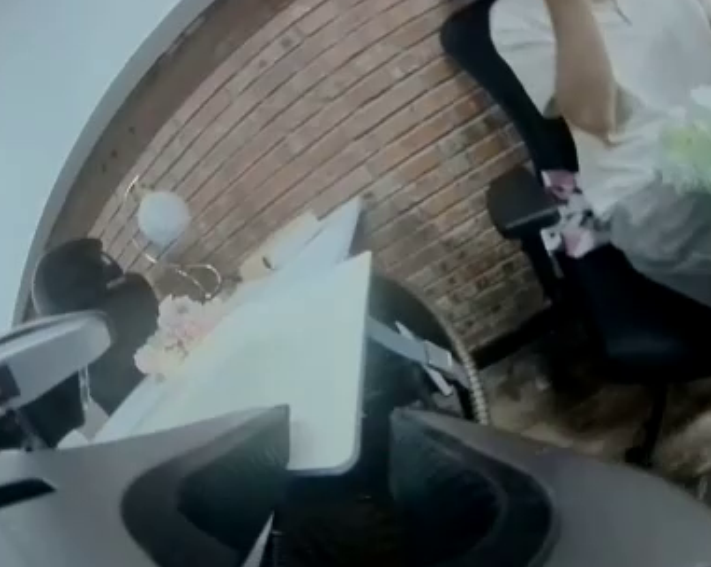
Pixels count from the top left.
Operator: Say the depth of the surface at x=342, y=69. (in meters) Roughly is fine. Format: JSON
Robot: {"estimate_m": 0.61}
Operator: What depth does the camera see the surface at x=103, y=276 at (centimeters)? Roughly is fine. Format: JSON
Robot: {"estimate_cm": 60}
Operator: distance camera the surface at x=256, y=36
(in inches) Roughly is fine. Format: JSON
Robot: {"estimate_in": 22}
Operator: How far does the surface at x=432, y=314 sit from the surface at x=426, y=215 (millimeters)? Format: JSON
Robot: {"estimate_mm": 478}
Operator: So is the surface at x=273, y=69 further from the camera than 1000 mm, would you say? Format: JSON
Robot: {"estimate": false}
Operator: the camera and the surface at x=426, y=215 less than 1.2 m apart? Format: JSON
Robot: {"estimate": true}
